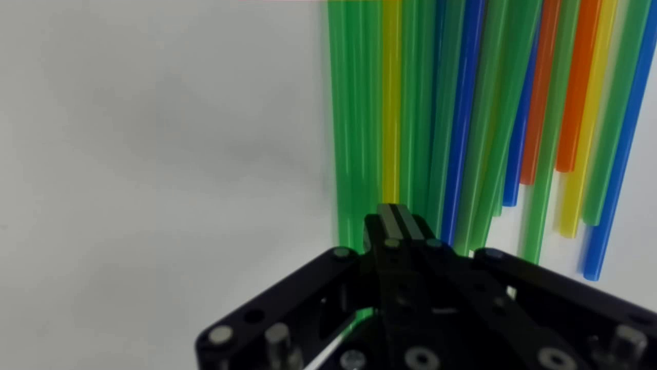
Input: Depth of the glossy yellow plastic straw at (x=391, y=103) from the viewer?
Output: 16.4 centimeters
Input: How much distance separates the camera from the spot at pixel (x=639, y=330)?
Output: 8.7 centimeters
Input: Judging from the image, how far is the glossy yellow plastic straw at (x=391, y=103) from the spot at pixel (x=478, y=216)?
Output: 7.8 centimeters
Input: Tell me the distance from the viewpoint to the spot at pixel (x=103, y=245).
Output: 17.4 centimeters
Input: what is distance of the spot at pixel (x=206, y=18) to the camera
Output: 14.6 centimeters
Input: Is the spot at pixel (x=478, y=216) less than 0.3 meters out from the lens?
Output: yes
